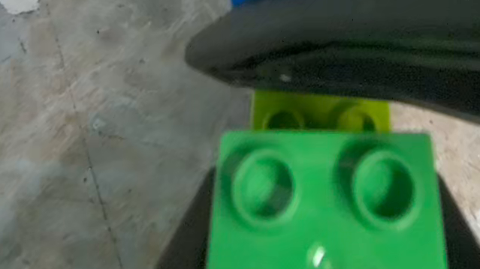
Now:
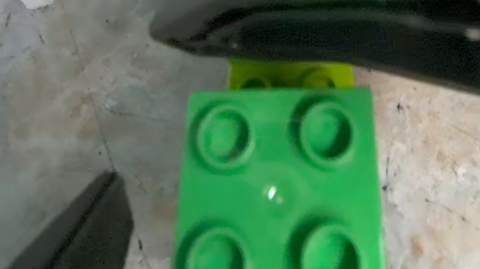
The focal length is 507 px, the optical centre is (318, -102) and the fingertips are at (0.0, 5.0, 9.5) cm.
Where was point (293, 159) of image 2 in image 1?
[343, 218]
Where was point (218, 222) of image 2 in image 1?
out of view
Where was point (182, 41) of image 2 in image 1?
[220, 70]
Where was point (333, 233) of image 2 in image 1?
out of view
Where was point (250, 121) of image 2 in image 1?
[293, 169]
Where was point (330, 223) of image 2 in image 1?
out of view
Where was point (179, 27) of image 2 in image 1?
[224, 55]
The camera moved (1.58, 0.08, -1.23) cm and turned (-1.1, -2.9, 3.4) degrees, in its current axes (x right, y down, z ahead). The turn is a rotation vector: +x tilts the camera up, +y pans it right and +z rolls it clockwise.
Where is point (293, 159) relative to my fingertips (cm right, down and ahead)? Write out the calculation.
Match in image 1: (343, 218)
Lens distortion: small
Without the rotation = (343, 218) rotated by (1.1, 2.9, -3.4) degrees = (387, 203)
Disparity in x = 387 − 293 = 94 px
Pixels from centre = 387 − 318 = 69 px
Depth = (focal length × move right − pixels from centre × move ahead) / disparity = (507 × 1.58 − 69 × (-1.23)) / 94 = (801.06 − (-84.87)) / 94 = 885.93 / 94 = 9.4 cm
Right of the camera ≈ -0.5 cm
Down from the camera ≈ 4.6 cm
From the fingertips = (right, down, depth) − fingertips = (-0.5, 4.6, 9.4) − (0.0, 5.0, 9.5) = (-0.5, -0.4, -0.1) cm
Is that point where the fingertips would close? yes
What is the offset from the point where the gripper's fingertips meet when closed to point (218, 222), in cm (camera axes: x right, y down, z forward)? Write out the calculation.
Match in image 1: out of view, so can't triangulate
Depth by eye ≈ 8.7 cm
Right of the camera ≈ -1.7 cm
Down from the camera ≈ 5.2 cm
From the fingertips = (right, down, depth) − fingertips = (-1.7, 5.2, 8.7) − (0.0, 5.0, 9.5) = (-1.7, 0.2, -0.8) cm
Is that point where the fingertips would close? yes
